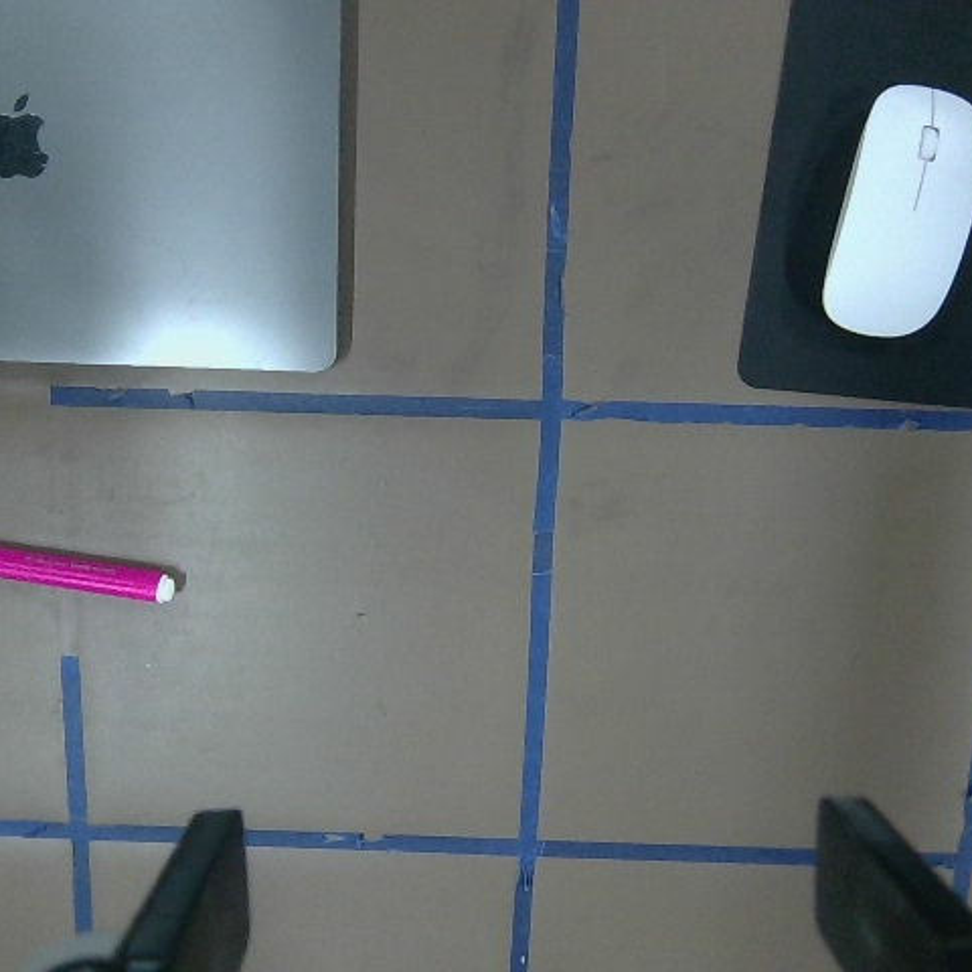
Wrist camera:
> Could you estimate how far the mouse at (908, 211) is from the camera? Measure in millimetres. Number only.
424
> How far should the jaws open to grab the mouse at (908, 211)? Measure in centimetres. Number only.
6.0
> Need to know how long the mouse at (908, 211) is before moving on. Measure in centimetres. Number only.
11.2
